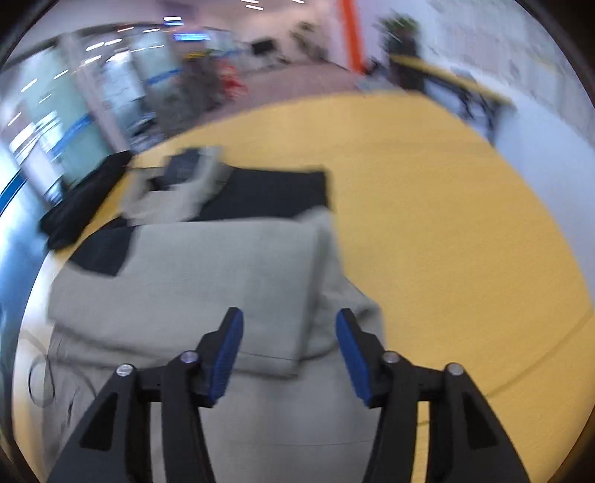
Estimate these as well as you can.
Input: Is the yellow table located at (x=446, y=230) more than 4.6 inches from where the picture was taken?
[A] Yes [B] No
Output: A
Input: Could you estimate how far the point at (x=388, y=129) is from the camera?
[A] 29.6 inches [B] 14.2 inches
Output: B
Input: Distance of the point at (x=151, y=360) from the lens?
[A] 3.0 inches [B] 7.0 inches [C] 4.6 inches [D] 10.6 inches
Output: B
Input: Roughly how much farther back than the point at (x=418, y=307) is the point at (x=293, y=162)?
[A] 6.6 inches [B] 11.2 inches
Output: A
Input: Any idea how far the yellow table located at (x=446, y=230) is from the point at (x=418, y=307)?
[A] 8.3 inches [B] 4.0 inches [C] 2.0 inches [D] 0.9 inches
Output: B
